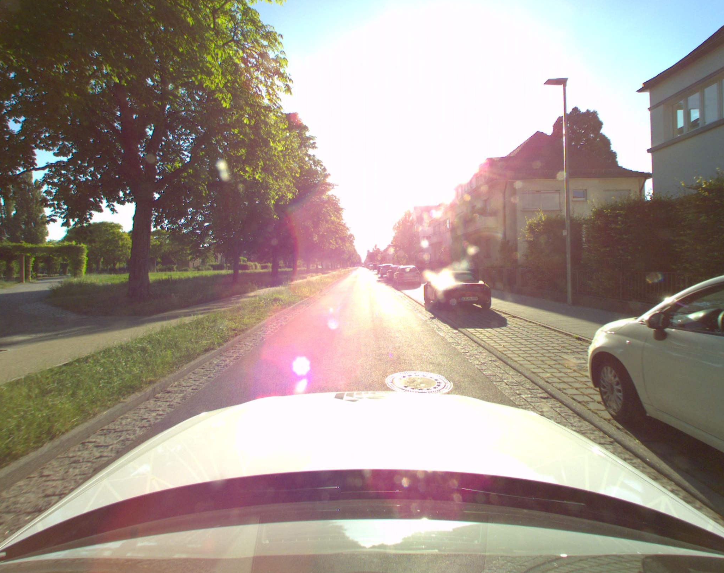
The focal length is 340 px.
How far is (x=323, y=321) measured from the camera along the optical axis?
942 cm

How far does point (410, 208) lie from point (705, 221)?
51647 mm

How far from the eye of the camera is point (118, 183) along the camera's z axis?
456 inches

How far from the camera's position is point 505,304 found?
11473 mm

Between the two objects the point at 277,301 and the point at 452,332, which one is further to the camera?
the point at 277,301

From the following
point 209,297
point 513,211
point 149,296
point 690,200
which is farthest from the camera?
point 513,211

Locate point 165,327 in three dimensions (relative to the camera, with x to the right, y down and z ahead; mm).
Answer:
(-5091, 1017, 8899)

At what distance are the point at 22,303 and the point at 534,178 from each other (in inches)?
1122

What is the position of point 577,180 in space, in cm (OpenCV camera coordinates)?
(1494, -729, 2344)

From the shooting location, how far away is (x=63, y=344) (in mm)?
6907

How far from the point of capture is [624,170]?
23.6 meters

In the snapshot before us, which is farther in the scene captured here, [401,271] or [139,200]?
[401,271]

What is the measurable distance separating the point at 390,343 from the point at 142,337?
5412 millimetres

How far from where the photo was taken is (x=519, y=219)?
23.7 meters

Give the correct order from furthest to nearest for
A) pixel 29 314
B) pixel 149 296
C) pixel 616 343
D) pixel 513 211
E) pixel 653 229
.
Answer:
pixel 513 211 > pixel 149 296 > pixel 29 314 > pixel 653 229 > pixel 616 343

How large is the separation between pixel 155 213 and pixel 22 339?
26.1 feet

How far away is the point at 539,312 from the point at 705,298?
754 cm

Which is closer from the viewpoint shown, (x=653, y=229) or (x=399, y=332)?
(x=399, y=332)

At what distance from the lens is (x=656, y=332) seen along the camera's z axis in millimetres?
2856

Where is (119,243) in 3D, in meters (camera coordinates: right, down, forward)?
(-35.29, -6.24, 49.12)

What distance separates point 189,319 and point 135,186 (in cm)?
571

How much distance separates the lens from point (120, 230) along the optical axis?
51642 mm

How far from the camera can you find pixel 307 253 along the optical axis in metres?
52.6
